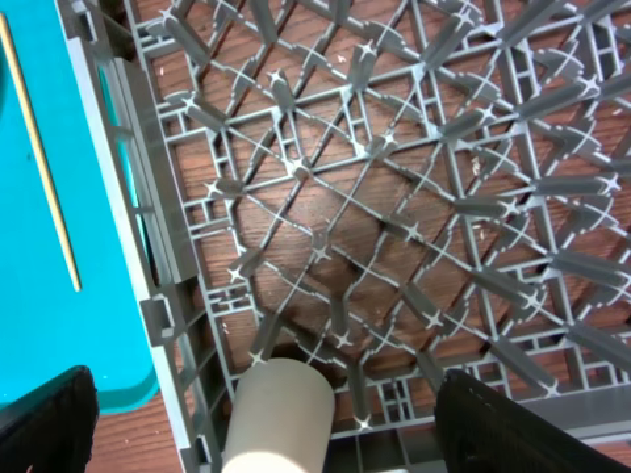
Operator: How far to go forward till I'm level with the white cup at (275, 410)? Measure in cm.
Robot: ~12.9 centimeters
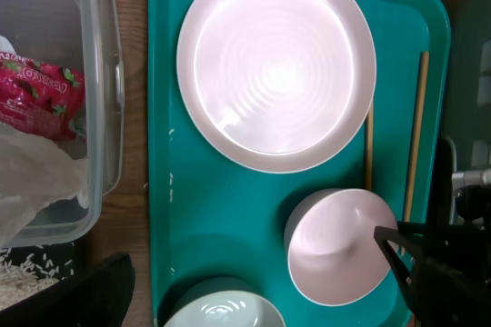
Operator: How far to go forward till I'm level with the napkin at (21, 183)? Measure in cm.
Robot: ~6.3 centimeters
